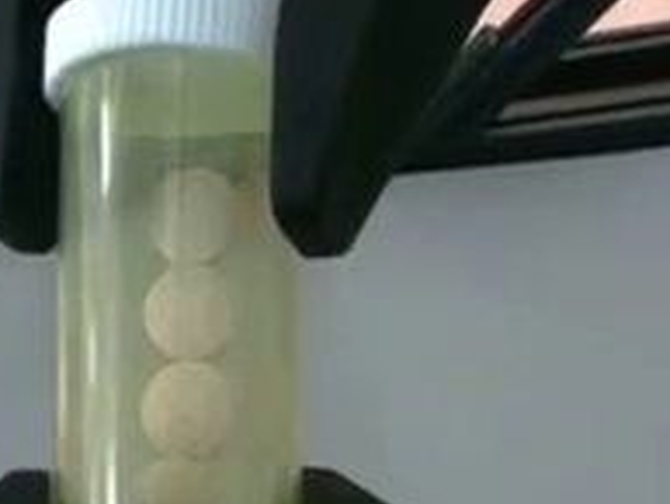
Q: Is the surface at (102, 366) less than 21 centimetres away from where the picture was taken?
A: Yes.
Q: Which one is farther, camera-wise: the surface at (282, 439) or the surface at (588, 425)?
A: The surface at (588, 425).
Q: Identify whichever of the surface at (8, 8) and the surface at (348, 314) lies farther from the camera.
A: The surface at (348, 314).
Q: How far off is the surface at (664, 29) from whoever took this picture? Round it. Don't use digits.
A: Fifty-eight centimetres.
Q: What's the distance from my viewpoint to the surface at (286, 165)? Round it. Don't use digits.
A: Ten centimetres.
